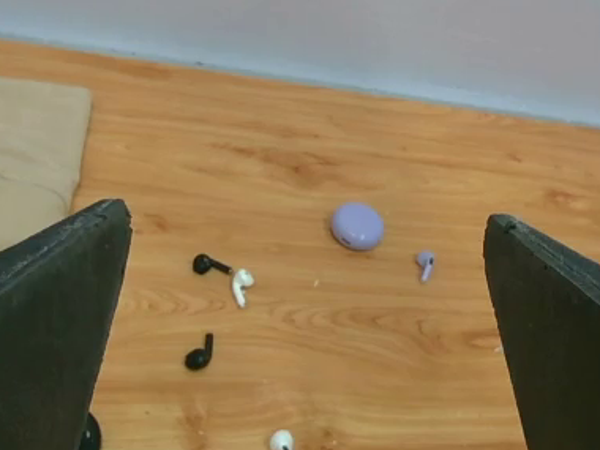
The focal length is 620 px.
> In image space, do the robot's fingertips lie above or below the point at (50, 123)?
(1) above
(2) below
(2)
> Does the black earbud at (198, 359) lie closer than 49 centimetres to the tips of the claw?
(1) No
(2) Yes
(2)
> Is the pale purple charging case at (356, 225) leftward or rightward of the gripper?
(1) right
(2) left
(1)
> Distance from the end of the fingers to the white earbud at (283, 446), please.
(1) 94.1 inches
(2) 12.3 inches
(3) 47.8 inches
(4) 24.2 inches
(2)
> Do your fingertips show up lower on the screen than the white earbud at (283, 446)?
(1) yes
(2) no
(2)
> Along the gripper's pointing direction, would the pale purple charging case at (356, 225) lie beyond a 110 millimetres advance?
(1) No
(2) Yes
(2)
